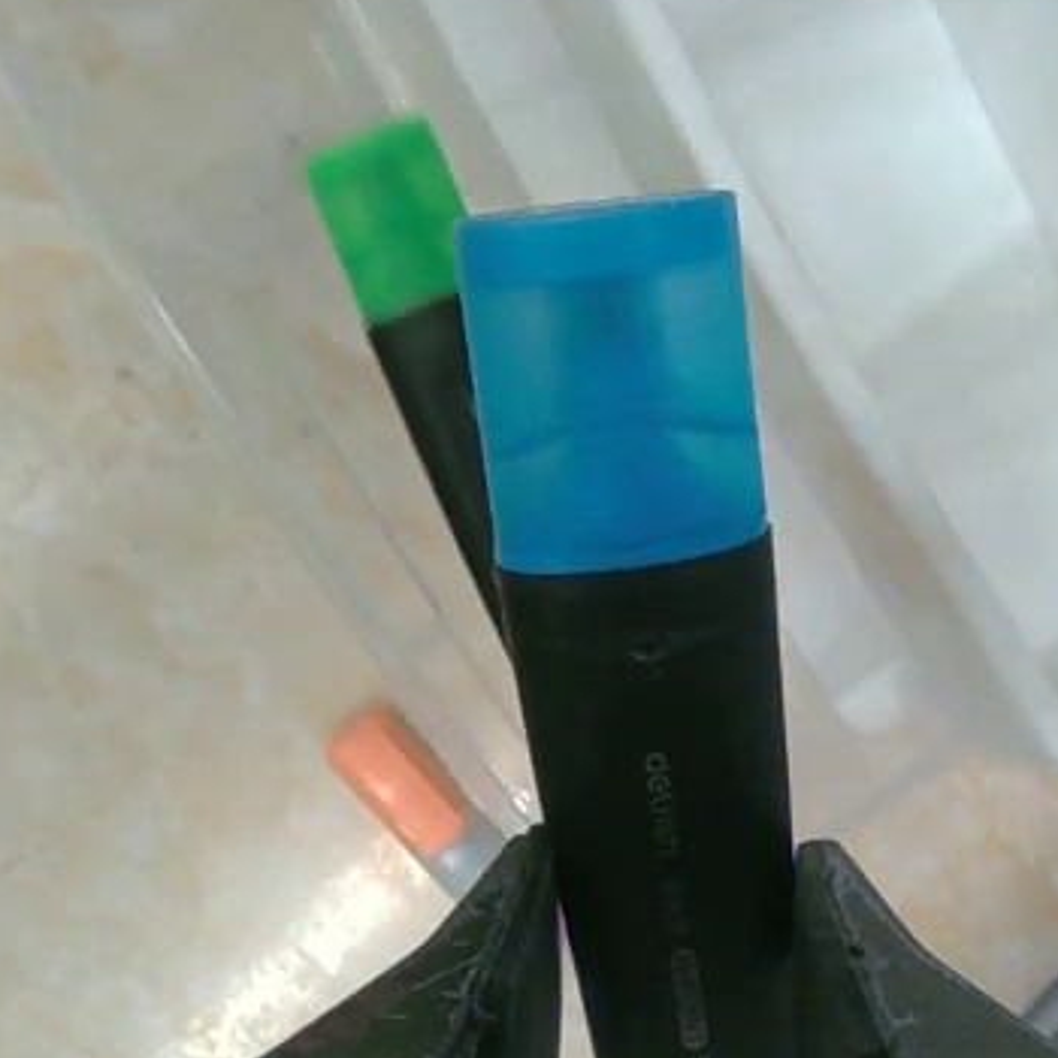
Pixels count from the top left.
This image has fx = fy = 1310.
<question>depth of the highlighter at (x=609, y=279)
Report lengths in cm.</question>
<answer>11.3</answer>
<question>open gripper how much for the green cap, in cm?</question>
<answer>2.6</answer>
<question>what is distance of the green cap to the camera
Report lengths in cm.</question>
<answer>24.3</answer>
